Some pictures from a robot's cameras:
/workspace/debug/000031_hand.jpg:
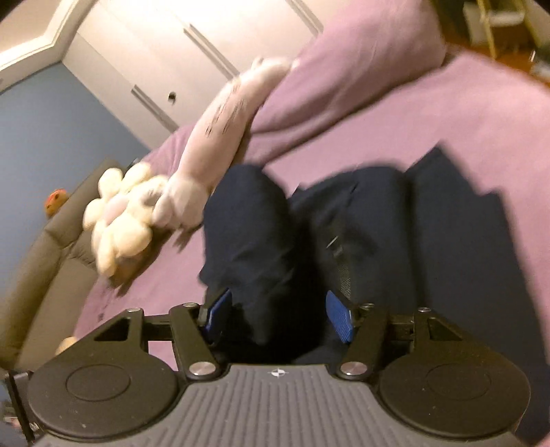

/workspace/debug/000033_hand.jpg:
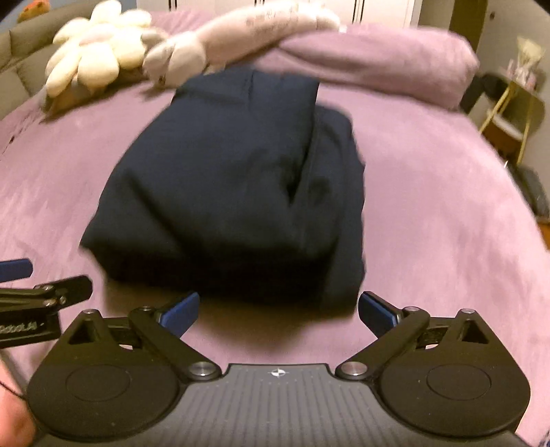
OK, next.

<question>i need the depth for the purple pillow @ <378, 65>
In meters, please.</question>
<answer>Relative to the camera, the purple pillow @ <378, 65> sits at a depth of 0.53 m.</answer>
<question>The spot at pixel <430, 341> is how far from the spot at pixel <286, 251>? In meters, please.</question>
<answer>The straight-line distance between the spot at pixel <286, 251> and the spot at pixel <430, 341> is 0.10 m.</answer>
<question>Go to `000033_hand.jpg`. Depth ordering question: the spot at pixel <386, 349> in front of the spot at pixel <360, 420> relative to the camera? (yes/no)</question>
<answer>No.</answer>
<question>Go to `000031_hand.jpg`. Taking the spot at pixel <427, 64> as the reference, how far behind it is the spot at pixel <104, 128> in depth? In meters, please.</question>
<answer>The additional distance from the camera to the spot at pixel <104, 128>, beyond the spot at pixel <427, 64>, is 1.64 m.</answer>
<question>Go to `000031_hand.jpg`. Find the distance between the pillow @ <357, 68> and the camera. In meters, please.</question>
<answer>The distance from the camera to the pillow @ <357, 68> is 0.46 m.</answer>
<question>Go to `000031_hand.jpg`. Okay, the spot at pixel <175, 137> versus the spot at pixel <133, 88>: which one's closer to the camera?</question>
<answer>Depth-wise, of the spot at pixel <175, 137> and the spot at pixel <133, 88>, the nearer is the spot at pixel <175, 137>.</answer>
